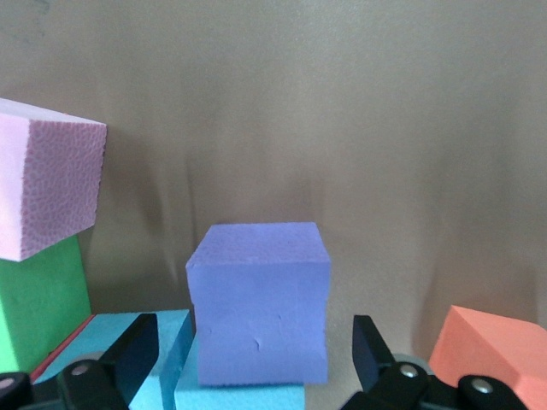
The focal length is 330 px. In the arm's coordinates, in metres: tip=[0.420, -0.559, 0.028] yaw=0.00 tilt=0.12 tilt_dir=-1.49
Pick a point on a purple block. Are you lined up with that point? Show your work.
Purple block: pixel (258, 302)
Spot straight below the gripper: (255, 333)
Offset right in the picture: about 0.003 m
Offset up in the picture: about 0.029 m
Picture right, in the arm's axes = (cos(yaw), sin(yaw)) = (cos(0.00), sin(0.00)) = (1.000, 0.000)
Picture up, in the arm's axes = (-sin(yaw), cos(yaw)) = (0.000, 1.000)
Move = offset right * picture right + offset up * picture up = 0.003 * (1.000, 0.000) + 0.029 * (0.000, 1.000) = (0.003, 0.029) m
New position = tip + move = (0.420, -0.559) + (0.003, 0.029) = (0.423, -0.530) m
Distance to move = sqrt(0.003^2 + 0.029^2) = 0.029 m
Lined up (within 0.02 m)? 0.029 >= 0.02, so no
